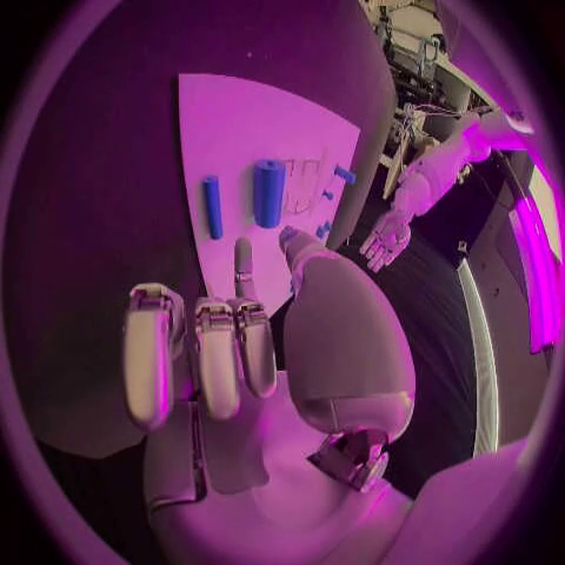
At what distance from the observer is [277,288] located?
1.183 ft

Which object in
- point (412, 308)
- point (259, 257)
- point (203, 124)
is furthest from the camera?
point (412, 308)

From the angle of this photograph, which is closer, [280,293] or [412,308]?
[280,293]

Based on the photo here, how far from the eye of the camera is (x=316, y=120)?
182 millimetres

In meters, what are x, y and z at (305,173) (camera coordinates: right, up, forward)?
(0.040, 0.130, 0.216)

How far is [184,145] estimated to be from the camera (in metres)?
0.094

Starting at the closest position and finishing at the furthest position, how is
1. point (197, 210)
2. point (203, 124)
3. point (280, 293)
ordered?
point (203, 124) → point (197, 210) → point (280, 293)

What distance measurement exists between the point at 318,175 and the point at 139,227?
26.7 cm

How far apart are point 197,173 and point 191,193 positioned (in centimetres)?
1.5

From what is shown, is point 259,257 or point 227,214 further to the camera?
point 259,257

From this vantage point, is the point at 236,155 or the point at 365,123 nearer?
the point at 236,155

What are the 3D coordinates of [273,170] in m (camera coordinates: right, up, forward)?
(-0.005, 0.087, 0.141)

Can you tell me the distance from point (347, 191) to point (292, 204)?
28.9 centimetres

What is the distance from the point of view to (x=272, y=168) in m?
0.141

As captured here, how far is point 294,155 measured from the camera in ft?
0.627

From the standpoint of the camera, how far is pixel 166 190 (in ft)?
0.337

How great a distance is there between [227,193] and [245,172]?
2.7 centimetres

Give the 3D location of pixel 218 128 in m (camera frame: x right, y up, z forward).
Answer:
(-0.052, 0.105, 0.107)

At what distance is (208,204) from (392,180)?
171.6cm

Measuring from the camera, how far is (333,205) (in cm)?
37.4

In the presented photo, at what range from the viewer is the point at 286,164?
17.8 cm

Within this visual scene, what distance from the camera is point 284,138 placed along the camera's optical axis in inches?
6.41

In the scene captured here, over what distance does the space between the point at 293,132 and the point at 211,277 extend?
0.181 m
